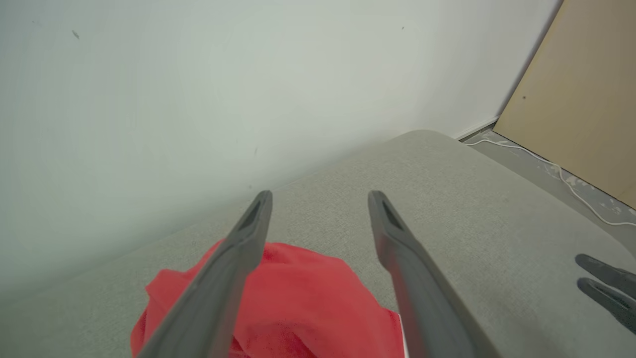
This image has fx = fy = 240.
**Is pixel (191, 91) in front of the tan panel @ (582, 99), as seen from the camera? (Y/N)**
Y.

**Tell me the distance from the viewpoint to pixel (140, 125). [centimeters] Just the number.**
33.8

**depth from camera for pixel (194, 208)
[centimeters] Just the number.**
46.7

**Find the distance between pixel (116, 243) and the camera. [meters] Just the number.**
0.418

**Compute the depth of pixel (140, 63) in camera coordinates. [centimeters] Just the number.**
30.0

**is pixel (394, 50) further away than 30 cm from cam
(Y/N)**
Y.

